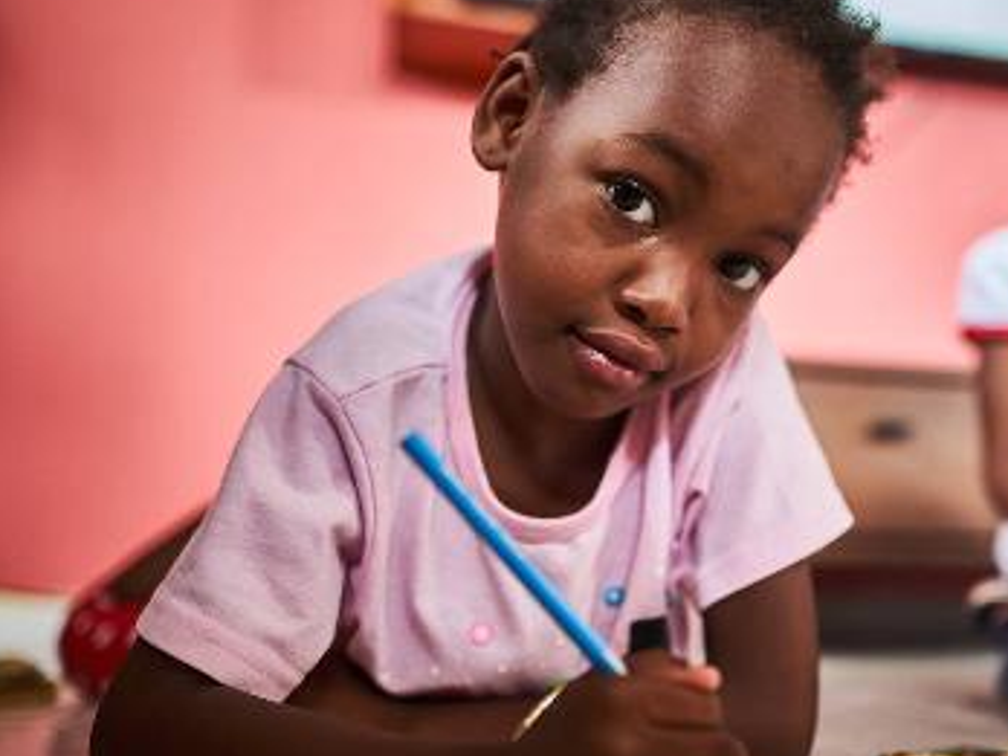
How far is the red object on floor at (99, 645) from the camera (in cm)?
103.3
